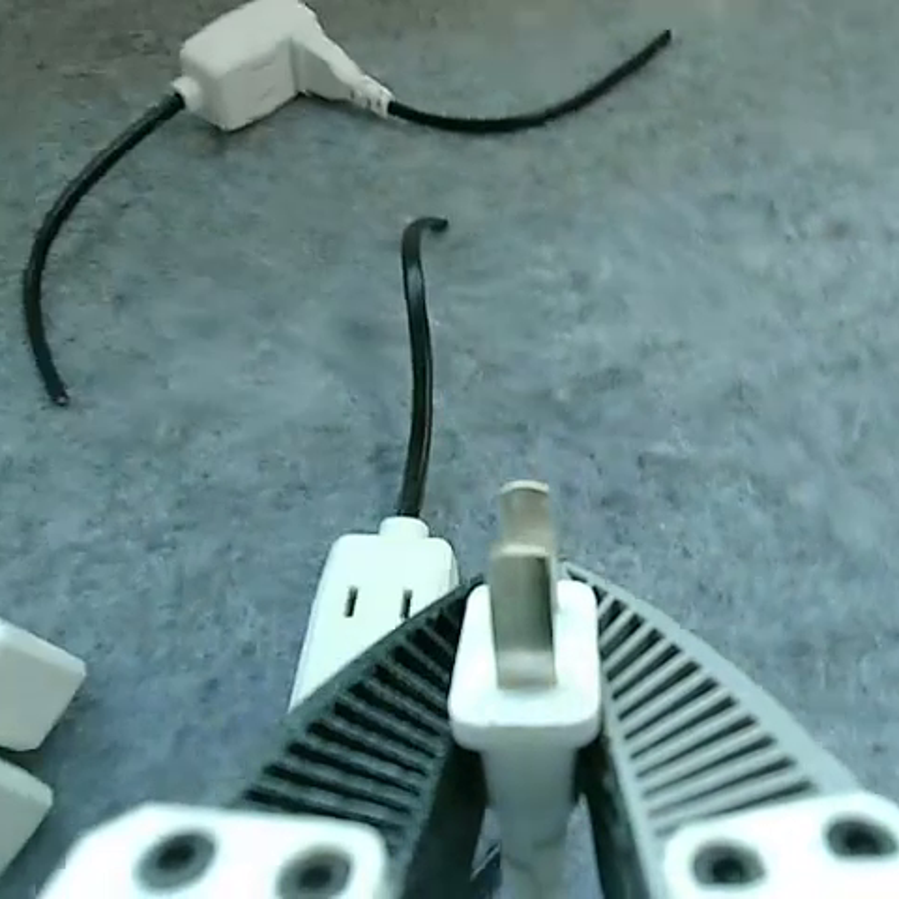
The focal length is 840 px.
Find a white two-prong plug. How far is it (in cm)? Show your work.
Location: (523, 675)
Endpoints: (450, 690), (600, 690)
Size in the image = 600 − 450 = 150 px
True size ≈ 1.7 cm
Depth = focal length × true size / size in the image = 840 × 1.7 / 150 = 9.5 cm
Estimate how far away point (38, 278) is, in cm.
24.9
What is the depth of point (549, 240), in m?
0.270
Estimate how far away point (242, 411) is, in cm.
22.7
